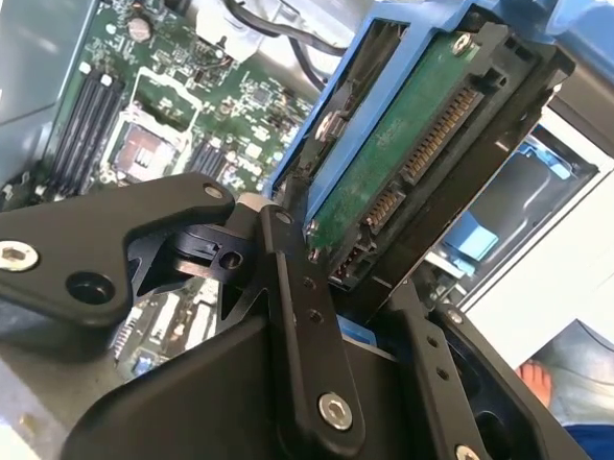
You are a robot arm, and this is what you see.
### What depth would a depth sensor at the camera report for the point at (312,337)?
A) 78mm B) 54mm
A

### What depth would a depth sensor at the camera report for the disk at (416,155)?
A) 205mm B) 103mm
B

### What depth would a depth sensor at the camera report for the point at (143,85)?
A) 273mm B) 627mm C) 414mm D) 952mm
C

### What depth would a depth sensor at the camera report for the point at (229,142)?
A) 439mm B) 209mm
A

